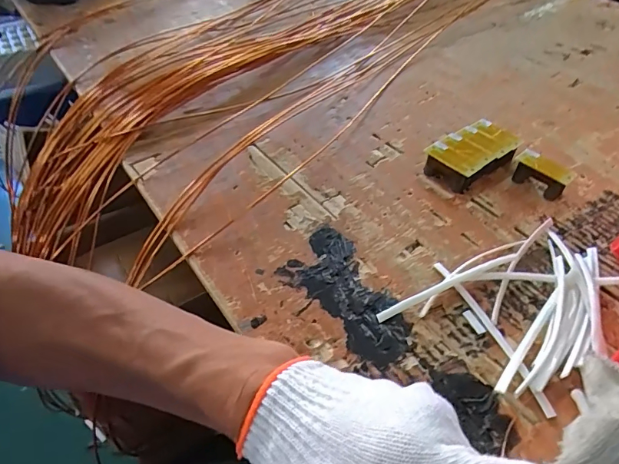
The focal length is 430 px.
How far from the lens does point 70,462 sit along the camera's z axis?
43.94 inches

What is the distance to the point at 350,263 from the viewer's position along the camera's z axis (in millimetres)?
481

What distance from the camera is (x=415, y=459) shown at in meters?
0.16

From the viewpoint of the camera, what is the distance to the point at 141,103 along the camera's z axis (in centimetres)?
69.7

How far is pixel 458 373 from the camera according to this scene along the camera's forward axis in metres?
0.39

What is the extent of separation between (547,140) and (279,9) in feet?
2.27

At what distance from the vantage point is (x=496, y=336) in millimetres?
417

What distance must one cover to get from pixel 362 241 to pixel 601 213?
1.052 ft

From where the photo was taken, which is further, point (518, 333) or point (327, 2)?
point (327, 2)

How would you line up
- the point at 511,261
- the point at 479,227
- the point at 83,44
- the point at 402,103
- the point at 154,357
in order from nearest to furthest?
the point at 154,357, the point at 511,261, the point at 479,227, the point at 402,103, the point at 83,44

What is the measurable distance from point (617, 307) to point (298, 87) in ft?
1.84

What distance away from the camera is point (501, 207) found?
1.816 ft

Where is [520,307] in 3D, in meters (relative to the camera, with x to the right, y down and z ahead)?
(0.217, 0.078, 0.447)

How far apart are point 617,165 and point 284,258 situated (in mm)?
518

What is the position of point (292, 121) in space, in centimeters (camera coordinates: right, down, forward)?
(-2.5, -16.8, 66.2)

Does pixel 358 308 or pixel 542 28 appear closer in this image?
pixel 358 308

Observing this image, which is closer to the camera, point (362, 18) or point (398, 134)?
point (398, 134)

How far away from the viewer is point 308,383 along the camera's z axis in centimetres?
21.8

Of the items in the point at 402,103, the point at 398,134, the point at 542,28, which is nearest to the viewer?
the point at 398,134

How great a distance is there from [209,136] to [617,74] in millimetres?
788

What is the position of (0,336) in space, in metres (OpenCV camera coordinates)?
(-0.173, 0.059, 0.243)

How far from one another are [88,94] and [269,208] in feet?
1.46

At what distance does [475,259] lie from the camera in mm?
476
